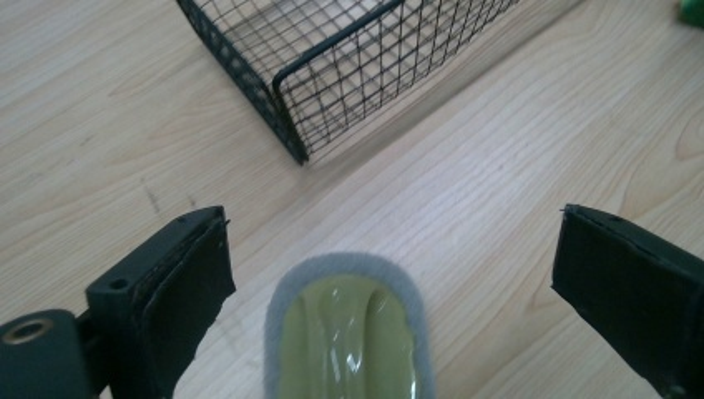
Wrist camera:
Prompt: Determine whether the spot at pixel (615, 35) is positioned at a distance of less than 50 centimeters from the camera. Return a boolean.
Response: True

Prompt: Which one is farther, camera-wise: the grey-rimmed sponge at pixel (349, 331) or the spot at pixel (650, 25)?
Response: The spot at pixel (650, 25).

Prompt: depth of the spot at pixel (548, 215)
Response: Approx. 20.7 centimeters.

